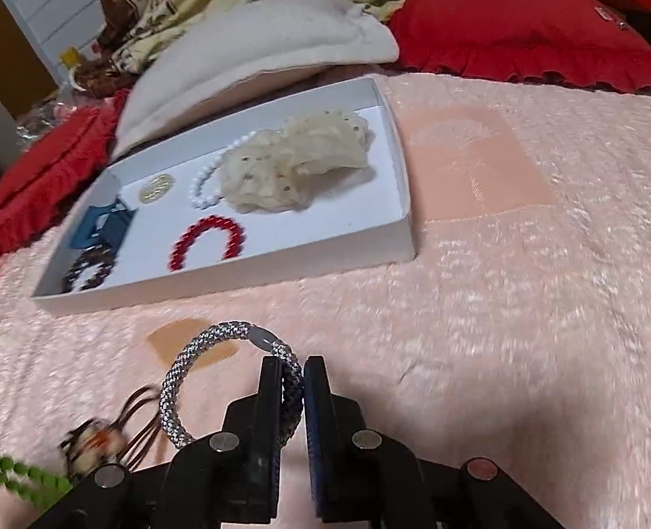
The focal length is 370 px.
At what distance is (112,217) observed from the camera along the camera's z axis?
322 mm

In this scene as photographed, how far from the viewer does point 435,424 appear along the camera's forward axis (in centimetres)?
15.1

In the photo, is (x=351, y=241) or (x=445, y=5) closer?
(x=351, y=241)

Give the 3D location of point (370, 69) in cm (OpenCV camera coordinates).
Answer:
(5.9, -23.3, 39.9)

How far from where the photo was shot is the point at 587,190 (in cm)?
20.4

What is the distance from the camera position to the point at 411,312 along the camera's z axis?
0.630 ft

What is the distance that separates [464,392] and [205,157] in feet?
1.16

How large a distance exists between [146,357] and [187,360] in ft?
0.36

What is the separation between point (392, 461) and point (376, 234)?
0.14 meters

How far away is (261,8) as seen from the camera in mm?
416

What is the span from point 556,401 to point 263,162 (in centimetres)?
24.4

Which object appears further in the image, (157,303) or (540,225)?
(157,303)

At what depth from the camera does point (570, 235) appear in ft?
0.62

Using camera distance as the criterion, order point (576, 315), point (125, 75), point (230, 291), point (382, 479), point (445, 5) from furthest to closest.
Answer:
point (125, 75)
point (445, 5)
point (230, 291)
point (576, 315)
point (382, 479)

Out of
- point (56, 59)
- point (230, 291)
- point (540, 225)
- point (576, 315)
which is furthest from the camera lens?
point (56, 59)

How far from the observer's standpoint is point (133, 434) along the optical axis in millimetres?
187

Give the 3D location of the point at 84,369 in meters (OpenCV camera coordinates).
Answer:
(-0.183, 0.081, 0.233)

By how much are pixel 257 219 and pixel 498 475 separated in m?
0.25

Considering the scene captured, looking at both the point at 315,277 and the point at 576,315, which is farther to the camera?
the point at 315,277

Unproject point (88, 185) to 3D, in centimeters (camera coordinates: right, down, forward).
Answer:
(-32.3, -11.3, 42.7)

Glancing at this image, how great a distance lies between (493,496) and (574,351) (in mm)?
124

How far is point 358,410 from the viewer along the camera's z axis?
9.4cm

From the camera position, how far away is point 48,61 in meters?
0.95
